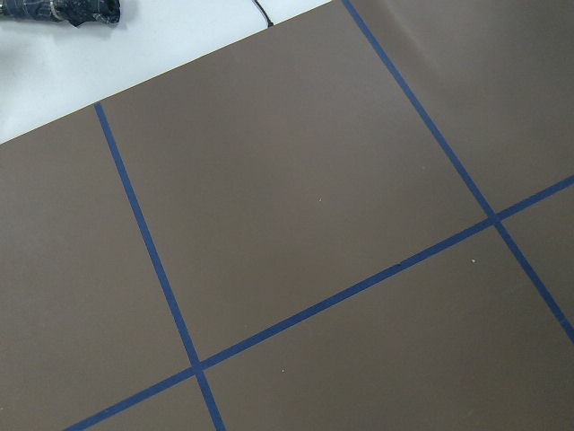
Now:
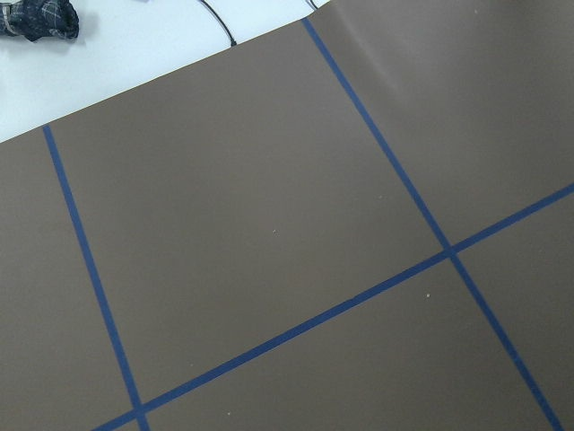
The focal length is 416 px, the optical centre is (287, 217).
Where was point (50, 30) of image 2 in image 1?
[94, 15]
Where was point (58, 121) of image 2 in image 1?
[108, 99]
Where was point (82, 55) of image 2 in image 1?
[124, 38]
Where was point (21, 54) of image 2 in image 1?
[66, 39]
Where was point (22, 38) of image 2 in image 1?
[67, 23]
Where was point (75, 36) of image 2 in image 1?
[117, 20]
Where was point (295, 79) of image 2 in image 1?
[337, 55]
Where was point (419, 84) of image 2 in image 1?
[459, 58]
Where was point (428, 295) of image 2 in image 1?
[473, 261]
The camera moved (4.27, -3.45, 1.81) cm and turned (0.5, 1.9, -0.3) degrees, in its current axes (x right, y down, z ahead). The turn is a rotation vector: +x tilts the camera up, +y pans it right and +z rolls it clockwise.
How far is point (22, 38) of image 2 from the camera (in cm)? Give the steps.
Same point in image 1: (67, 23)
Lens distortion: small
With the camera's turn undone = (67, 23) rotated by (-0.5, -1.9, 0.3) degrees = (51, 23)
Parallax in x = 51 - 22 = 29 px
Pixels from centre = 51 - 287 = -236 px
Depth = (focal length · move right - pixels from centre · move ahead) / parallax = (416 · 4.27 - (-236) · 1.81) / 29 = (1776.32 - (-427.16)) / 29 = 2203.48 / 29 = 76.0 cm
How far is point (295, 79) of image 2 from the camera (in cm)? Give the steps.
Same point in image 1: (337, 55)
Lens distortion: small
With the camera's turn undone = (337, 55) rotated by (-0.5, -1.9, 0.3) degrees = (324, 60)
Parallax in x = 324 - 295 = 29 px
Pixels from centre = 324 - 287 = 37 px
Depth = (focal length · move right - pixels from centre · move ahead) / parallax = (416 · 4.27 - 37 · 1.81) / 29 = (1776.32 - 66.97) / 29 = 1709.35 / 29 = 58.9 cm
